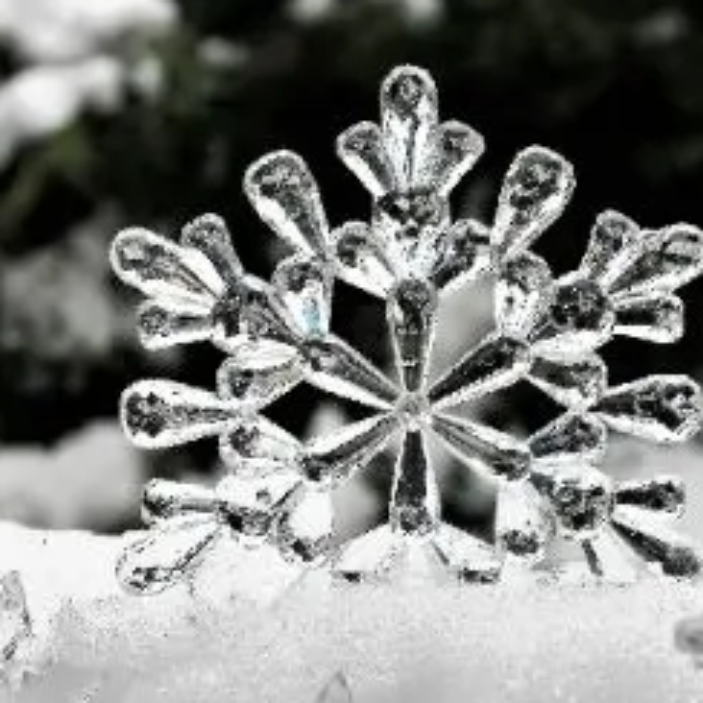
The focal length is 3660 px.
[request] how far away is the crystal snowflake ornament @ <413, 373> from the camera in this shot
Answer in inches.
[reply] The crystal snowflake ornament @ <413, 373> lies at roughly 23.8in from the camera.
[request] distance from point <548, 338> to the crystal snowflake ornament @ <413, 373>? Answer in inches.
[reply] The direct distance between point <548, 338> and the crystal snowflake ornament @ <413, 373> works out to 0.9in.
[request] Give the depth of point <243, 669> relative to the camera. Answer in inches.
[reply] The depth at point <243, 669> is 21.7in.
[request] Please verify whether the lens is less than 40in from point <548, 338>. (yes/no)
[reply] yes
